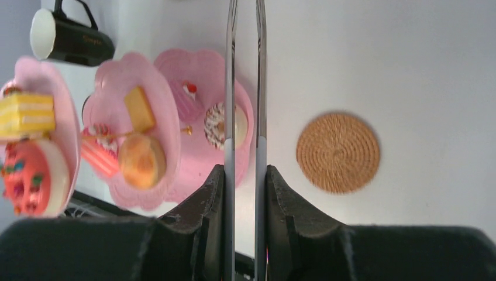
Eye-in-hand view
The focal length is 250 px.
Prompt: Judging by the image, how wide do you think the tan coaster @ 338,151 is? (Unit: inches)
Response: 3.8

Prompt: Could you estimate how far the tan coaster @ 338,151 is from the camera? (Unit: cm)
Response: 31.0

